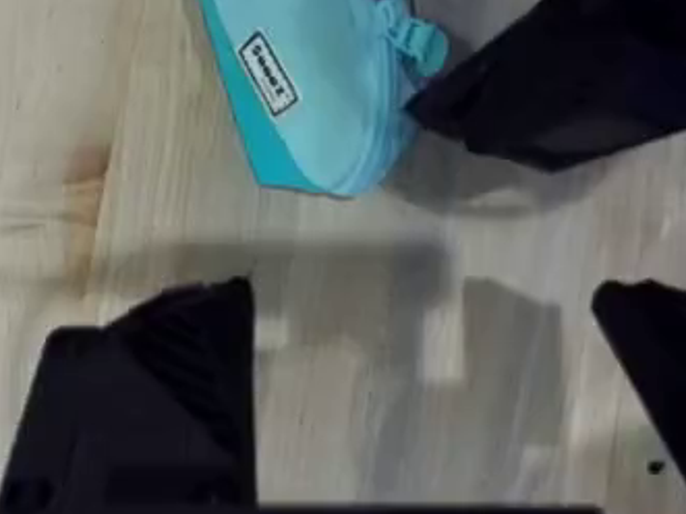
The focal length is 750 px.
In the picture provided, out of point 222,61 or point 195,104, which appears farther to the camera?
point 195,104

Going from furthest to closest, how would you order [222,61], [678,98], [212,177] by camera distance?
[212,177] → [222,61] → [678,98]

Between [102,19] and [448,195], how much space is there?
0.598 feet

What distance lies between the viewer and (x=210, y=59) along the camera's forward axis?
1.144 feet

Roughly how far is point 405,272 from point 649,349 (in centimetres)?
17.3

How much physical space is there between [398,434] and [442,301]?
63mm

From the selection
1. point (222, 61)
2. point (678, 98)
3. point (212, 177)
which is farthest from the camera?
point (212, 177)

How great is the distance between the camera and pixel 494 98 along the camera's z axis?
0.784ft

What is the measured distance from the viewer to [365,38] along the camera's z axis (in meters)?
0.263

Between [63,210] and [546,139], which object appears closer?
[546,139]

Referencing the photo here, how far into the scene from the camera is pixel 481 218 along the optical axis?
1.176 ft

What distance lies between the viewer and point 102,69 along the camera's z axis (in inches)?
13.49

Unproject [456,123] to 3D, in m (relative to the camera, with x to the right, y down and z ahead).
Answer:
(0.038, -0.045, 0.259)

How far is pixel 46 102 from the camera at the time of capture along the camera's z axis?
339 mm

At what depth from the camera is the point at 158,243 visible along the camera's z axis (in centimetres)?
34.1

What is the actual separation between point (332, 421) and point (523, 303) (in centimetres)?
10.3

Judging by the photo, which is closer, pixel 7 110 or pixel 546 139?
pixel 546 139

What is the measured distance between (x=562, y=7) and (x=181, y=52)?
0.636 ft

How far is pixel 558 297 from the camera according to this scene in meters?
0.360

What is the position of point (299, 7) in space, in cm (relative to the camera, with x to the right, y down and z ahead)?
(-1.6, -9.3, 28.0)

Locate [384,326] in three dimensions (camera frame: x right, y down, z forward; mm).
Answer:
(18, 32, 351)

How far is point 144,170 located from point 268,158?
0.063 meters

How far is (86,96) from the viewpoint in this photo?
0.341 m
